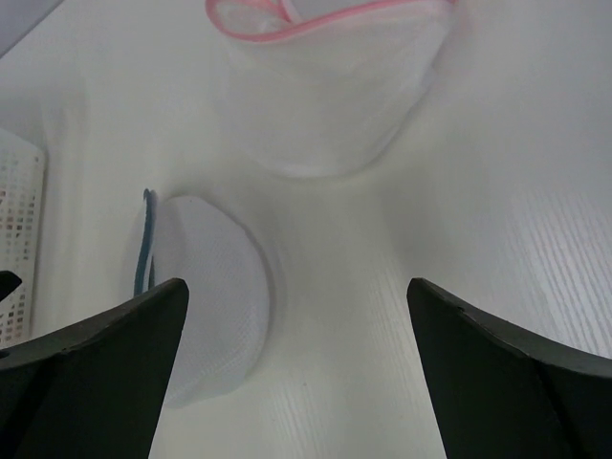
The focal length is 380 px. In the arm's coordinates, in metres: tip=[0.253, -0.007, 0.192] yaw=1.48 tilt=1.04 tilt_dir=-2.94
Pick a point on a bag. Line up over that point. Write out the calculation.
Bag: at (317, 93)
Going straight down, the gripper lands at: (394, 276)
Gap right in the picture ≈ -0.049 m
Gap up in the picture ≈ 0.147 m
Picture right, in the arm's axes = (cos(yaw), sin(yaw)) = (cos(1.48), sin(1.48)) = (0.091, 0.996)
Picture up, in the arm's axes = (-sin(yaw), cos(yaw)) = (-0.996, 0.091)
Move = gap right · picture right + gap up · picture up = -0.049 · (0.091, 0.996) + 0.147 · (-0.996, 0.091) = (-0.151, -0.035) m
Goal = tip + move = (0.253, -0.007) + (-0.151, -0.035) = (0.102, -0.042) m
Distance to move = √((-0.151)² + (-0.035)²) = 0.155 m
Lined up already (within 0.02 m)? 0.155 ≥ 0.02, so no
